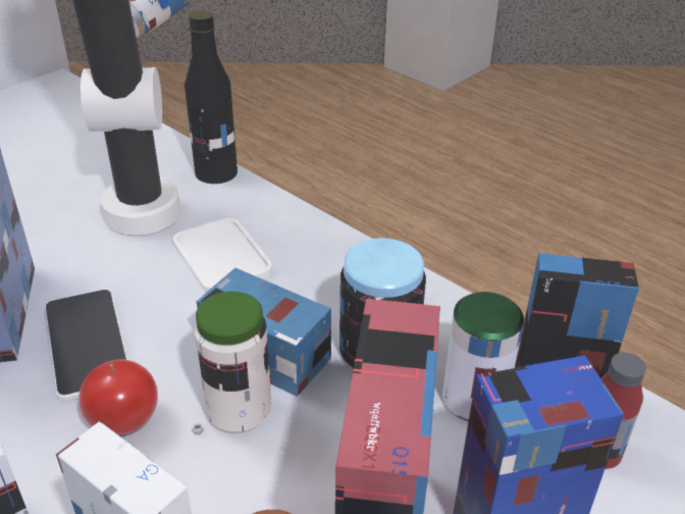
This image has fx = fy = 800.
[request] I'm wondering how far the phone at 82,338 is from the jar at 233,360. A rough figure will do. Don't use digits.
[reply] twenty-four centimetres
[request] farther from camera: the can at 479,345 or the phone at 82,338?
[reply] the phone
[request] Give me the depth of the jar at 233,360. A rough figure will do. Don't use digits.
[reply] seventy-two centimetres
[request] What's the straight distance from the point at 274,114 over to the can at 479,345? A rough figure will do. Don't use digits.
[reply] two hundred twenty-two centimetres
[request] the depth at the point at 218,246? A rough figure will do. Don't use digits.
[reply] one hundred one centimetres
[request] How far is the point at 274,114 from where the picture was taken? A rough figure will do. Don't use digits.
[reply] two hundred eighty-four centimetres
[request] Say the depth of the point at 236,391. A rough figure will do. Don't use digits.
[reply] seventy-four centimetres
